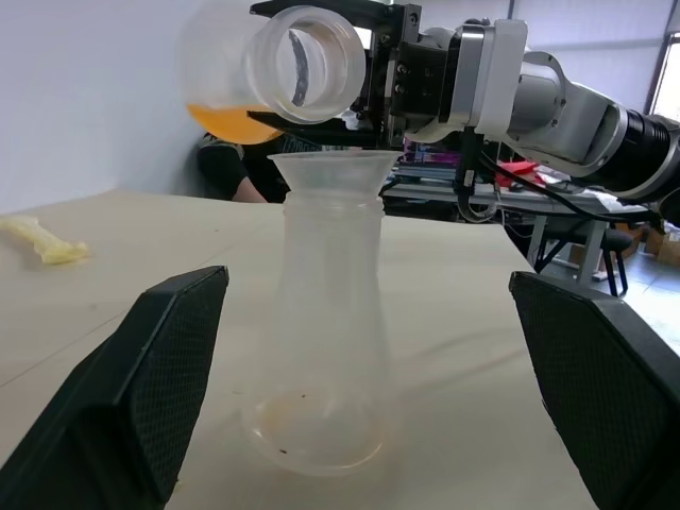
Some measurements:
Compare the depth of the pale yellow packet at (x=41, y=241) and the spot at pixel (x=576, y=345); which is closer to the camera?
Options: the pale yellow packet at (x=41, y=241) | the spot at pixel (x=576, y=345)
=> the spot at pixel (x=576, y=345)
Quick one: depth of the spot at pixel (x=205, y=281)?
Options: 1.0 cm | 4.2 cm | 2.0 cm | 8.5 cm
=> 8.5 cm
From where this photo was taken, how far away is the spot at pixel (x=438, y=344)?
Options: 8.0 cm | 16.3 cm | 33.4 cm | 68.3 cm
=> 33.4 cm
